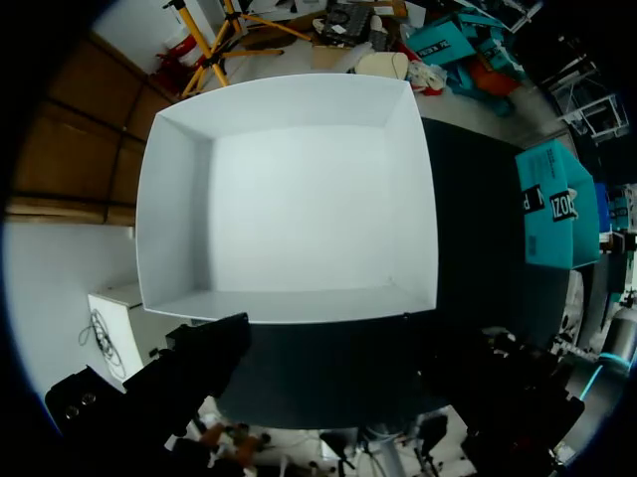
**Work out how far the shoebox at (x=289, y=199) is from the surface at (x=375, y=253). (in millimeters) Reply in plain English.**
In the real scene, the shoebox at (x=289, y=199) and the surface at (x=375, y=253) are separated by 170mm, point to point.

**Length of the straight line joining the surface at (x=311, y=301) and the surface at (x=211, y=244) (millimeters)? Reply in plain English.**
The 3D distance between the surface at (x=311, y=301) and the surface at (x=211, y=244) comes to 208mm.

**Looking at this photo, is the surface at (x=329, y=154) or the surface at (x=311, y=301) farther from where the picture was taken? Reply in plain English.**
Looking at the surface at (x=329, y=154) and the surface at (x=311, y=301), the one further back is the surface at (x=329, y=154).

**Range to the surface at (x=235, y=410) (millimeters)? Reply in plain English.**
The image puts the surface at (x=235, y=410) at a depth of 347mm.

